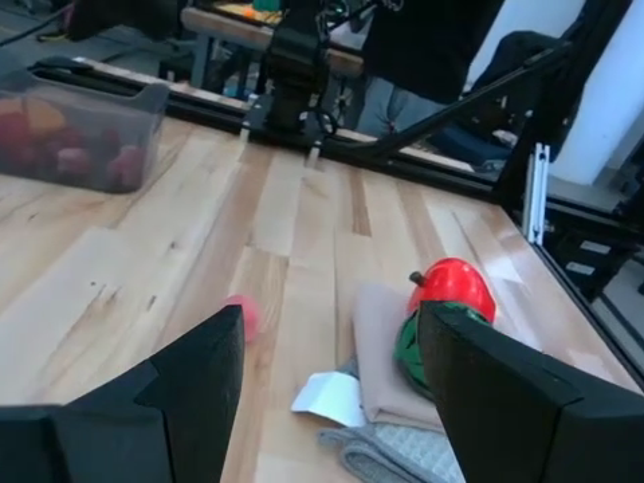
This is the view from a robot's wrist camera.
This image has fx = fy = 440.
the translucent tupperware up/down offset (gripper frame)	2.4 centimetres up
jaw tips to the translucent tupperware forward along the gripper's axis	29.9 centimetres
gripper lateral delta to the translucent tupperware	24.5 centimetres left
